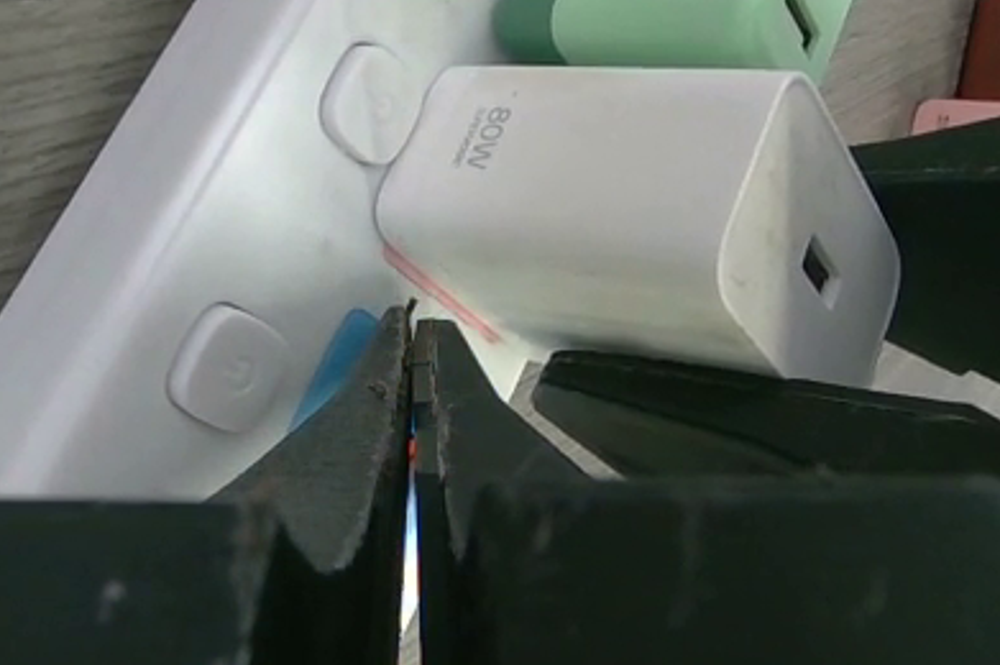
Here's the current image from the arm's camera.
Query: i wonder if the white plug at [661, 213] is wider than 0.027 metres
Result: yes
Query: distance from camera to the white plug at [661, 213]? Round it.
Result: 12 centimetres
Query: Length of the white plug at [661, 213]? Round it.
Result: 7 centimetres
